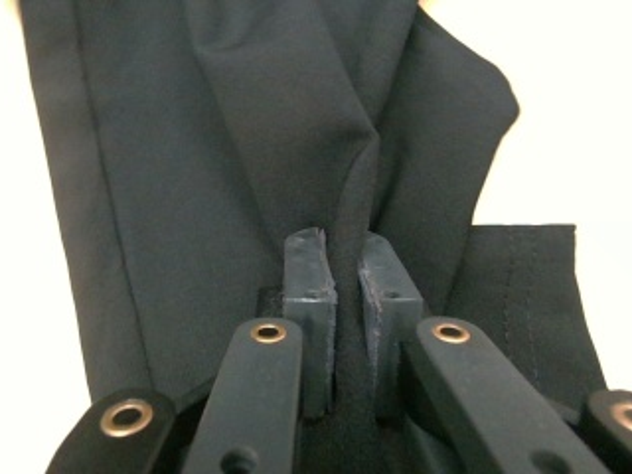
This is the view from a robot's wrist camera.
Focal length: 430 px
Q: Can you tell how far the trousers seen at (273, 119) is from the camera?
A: 13.0 cm
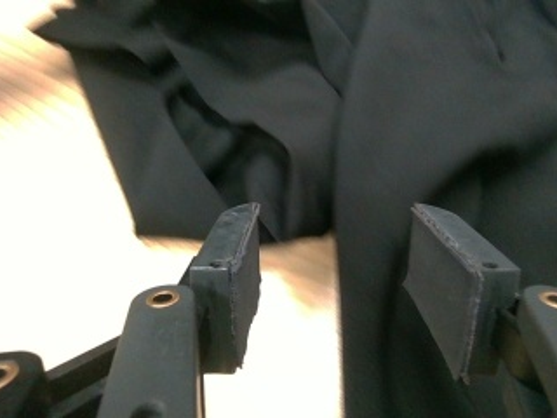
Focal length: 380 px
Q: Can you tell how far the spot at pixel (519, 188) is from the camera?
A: 16.0 cm
